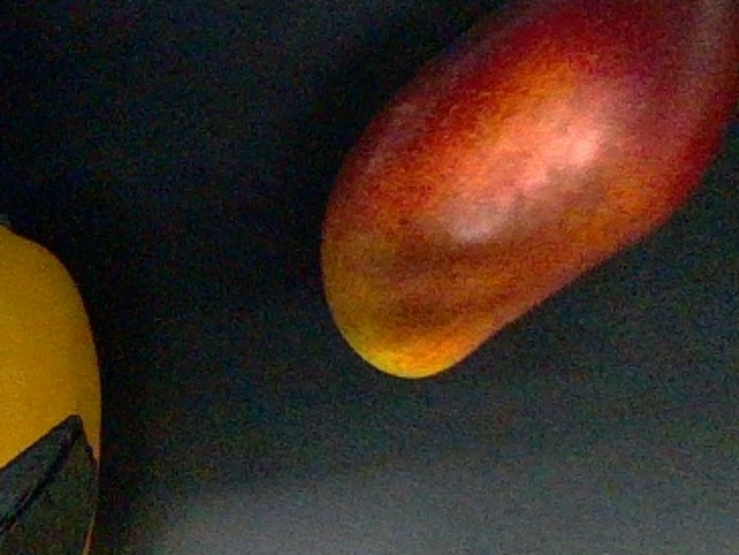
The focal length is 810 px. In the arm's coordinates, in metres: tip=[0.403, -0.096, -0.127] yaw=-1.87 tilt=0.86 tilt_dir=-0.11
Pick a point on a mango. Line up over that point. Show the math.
Mango: pixel (533, 156)
Where the gripper would land: (461, 479)
Offset right in the image ≈ 0.020 m
Offset up in the image ≈ 0.060 m
Image right, in the arm's axes = (cos(yaw), sin(yaw)) = (cos(-1.87), sin(-1.87)) = (-0.295, -0.956)
Image up, in the arm's axes = (-sin(yaw), cos(yaw)) = (0.956, -0.295)
Move = offset right × image right + offset up × image up = 0.020 × (-0.295, -0.956) + 0.060 × (0.956, -0.295) = (0.051, -0.037) m
Goal = tip + move = (0.403, -0.096) + (0.051, -0.037) = (0.454, -0.133) m
Length of the move = √(0.051² + (-0.037)²) = 0.063 m
Lined up before moving (within 0.02 m)? 0.063 ≥ 0.02, so no
